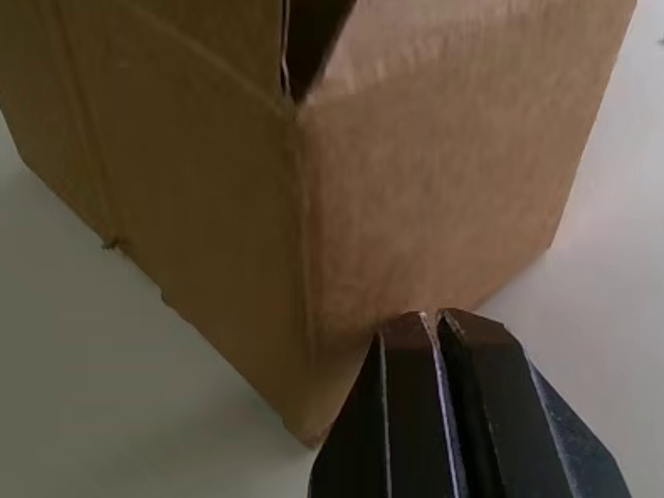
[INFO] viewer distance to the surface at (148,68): 9 centimeters
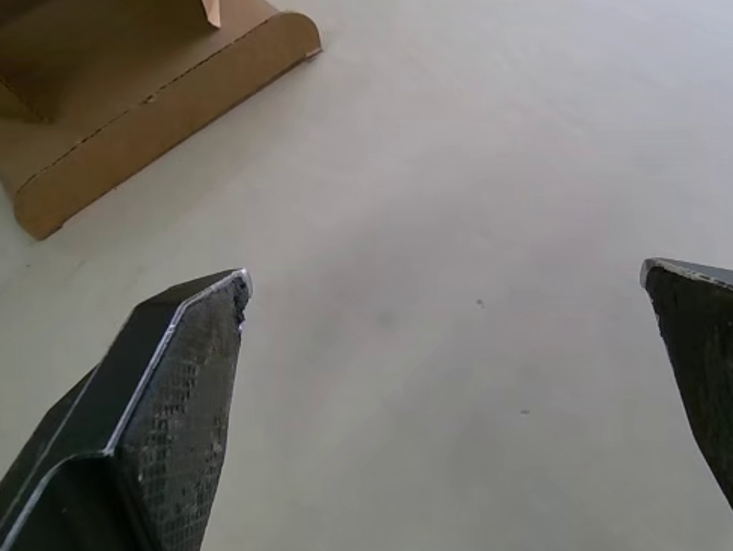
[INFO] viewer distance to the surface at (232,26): 19 centimeters
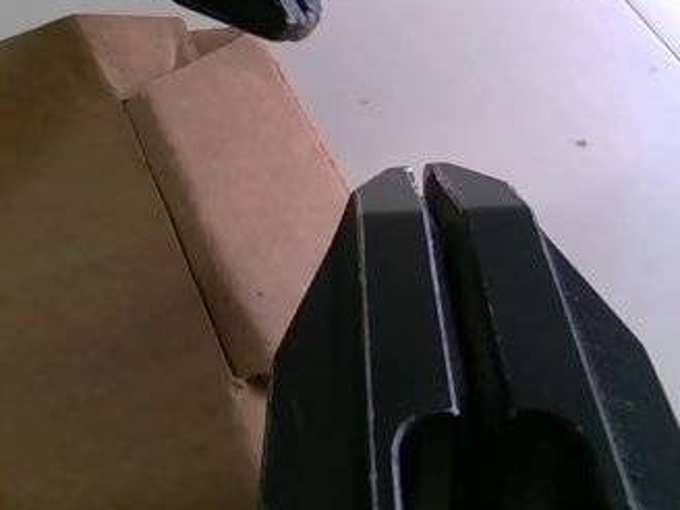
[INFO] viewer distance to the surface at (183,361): 11 centimeters
